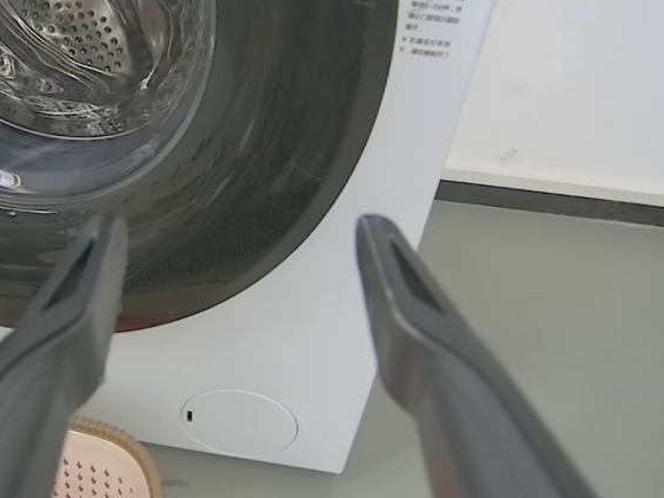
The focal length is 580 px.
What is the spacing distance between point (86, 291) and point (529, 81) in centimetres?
100.6

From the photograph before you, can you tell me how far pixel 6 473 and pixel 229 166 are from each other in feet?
1.008

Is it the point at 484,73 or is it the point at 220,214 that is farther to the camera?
the point at 484,73

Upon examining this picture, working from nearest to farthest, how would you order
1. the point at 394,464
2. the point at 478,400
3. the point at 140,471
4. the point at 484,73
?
the point at 478,400 → the point at 140,471 → the point at 394,464 → the point at 484,73

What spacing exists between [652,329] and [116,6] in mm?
859

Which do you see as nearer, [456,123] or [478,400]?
[478,400]

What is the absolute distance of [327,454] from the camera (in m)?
0.610

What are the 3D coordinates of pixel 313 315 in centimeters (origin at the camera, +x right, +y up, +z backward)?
(-1.7, -5.3, -48.5)

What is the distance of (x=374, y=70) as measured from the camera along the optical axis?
0.303 meters

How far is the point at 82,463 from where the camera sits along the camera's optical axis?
1.638 feet

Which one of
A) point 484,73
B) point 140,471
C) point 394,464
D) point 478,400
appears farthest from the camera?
point 484,73

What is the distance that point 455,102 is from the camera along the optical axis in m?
0.368

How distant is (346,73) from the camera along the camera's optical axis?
12.01 inches

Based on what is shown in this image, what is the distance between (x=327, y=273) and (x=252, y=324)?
0.280ft

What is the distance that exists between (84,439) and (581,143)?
0.926 meters

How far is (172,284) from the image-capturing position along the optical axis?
1.331ft

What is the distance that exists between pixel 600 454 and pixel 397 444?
23.2 cm

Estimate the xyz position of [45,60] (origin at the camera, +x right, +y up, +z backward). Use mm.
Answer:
(-212, 140, -395)

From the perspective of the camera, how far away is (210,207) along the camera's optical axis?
0.376 meters

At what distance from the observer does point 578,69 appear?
974mm

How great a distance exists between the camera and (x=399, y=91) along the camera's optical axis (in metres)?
0.363

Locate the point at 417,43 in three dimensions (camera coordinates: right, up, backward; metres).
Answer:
(0.049, 0.121, -0.344)

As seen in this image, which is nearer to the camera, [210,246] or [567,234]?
[210,246]
